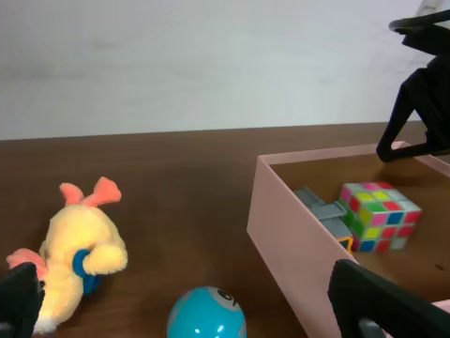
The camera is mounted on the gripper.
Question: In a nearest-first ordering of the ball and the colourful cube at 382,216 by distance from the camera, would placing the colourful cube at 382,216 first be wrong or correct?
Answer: Wrong.

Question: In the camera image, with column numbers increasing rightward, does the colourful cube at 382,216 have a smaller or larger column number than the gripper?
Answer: Larger.

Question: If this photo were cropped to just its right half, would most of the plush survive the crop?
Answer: No.

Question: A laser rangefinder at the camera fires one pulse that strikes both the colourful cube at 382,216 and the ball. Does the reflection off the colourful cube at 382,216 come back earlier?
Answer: No.

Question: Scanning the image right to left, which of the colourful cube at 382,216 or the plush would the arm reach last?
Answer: The plush.

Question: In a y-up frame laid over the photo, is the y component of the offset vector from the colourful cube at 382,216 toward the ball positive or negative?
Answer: Negative.

